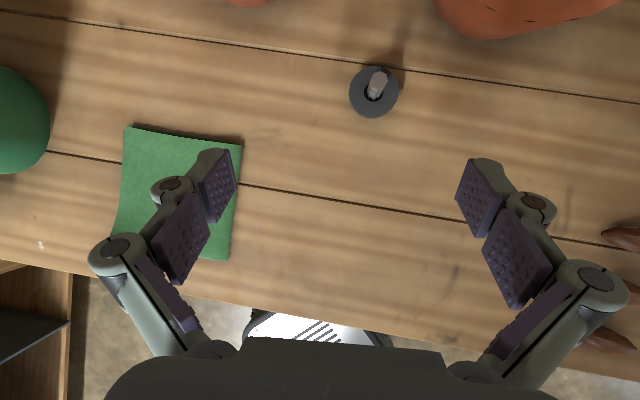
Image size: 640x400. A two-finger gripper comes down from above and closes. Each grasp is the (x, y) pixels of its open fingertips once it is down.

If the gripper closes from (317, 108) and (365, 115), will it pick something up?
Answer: No

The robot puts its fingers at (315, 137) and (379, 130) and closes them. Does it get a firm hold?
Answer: No

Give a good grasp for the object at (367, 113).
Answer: [[337, 95], [416, 92]]

